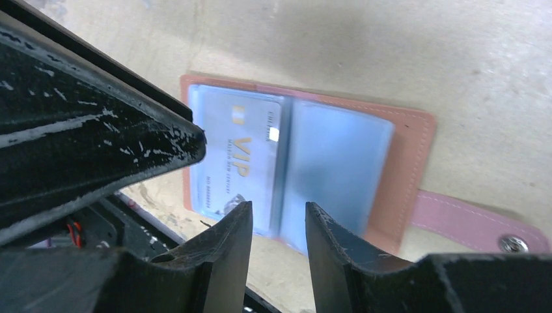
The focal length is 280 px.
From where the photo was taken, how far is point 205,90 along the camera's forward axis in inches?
7.13

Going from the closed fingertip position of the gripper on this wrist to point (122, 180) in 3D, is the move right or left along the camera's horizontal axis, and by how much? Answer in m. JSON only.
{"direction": "left", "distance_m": 0.049}

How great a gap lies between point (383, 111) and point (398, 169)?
0.104ft

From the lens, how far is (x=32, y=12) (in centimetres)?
7.9

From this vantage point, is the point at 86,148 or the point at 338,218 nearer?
the point at 86,148

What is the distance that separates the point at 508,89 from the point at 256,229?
0.156 meters

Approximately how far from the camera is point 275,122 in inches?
6.45

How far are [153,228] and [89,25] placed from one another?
0.183 m

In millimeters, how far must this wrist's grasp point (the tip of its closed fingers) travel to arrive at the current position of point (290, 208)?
34

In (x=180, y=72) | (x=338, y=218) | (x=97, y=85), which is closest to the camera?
(x=97, y=85)

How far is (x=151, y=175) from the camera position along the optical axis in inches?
3.80

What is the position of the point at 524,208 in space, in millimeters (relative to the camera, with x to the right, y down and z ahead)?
(113, 22, 130)

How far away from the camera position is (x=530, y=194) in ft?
0.417

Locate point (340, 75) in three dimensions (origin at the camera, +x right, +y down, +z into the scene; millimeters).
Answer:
(31, -45, 151)

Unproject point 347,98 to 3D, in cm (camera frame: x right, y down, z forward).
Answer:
(3.6, -3.4, 15.2)

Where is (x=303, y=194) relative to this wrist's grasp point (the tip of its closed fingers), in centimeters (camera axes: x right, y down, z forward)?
(1.5, -0.5, 2.5)

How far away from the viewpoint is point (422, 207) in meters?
0.149

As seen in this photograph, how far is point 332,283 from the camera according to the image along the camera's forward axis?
0.068 meters

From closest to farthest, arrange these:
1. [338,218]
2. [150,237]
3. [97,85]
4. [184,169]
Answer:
[97,85]
[338,218]
[184,169]
[150,237]

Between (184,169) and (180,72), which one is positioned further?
(184,169)

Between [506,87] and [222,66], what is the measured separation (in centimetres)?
15.2

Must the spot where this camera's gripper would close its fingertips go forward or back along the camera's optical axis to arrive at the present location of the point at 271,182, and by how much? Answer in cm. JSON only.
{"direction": "forward", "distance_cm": 2.9}

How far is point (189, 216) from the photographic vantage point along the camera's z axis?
239mm

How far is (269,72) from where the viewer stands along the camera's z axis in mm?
169

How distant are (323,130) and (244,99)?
0.167 feet

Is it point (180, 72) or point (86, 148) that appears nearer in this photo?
point (86, 148)
